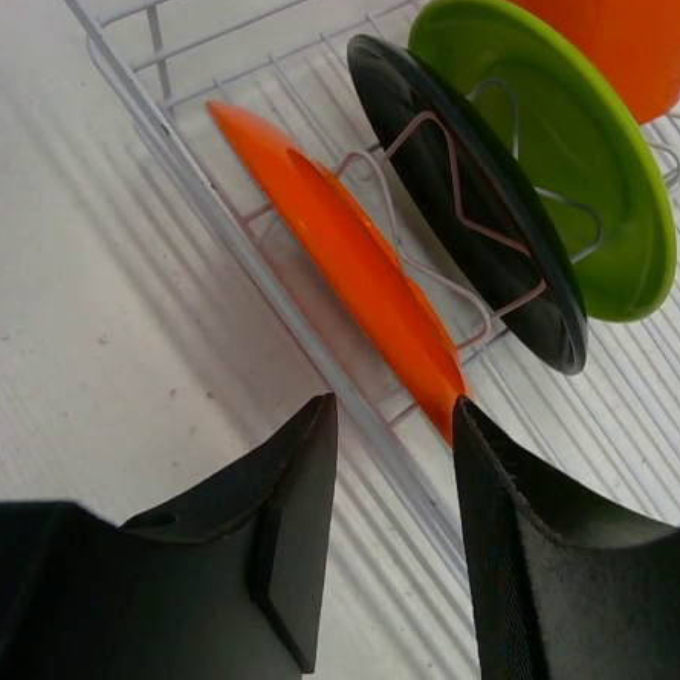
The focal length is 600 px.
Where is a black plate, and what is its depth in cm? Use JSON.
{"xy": [534, 321], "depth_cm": 23.7}
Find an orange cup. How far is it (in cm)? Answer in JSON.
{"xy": [630, 3], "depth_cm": 22.6}
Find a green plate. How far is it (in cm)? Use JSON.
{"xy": [586, 152], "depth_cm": 20.6}
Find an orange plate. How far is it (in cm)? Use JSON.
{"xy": [317, 207], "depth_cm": 14.7}
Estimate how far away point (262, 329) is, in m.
0.272
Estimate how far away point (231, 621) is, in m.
0.063
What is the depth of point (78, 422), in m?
0.241
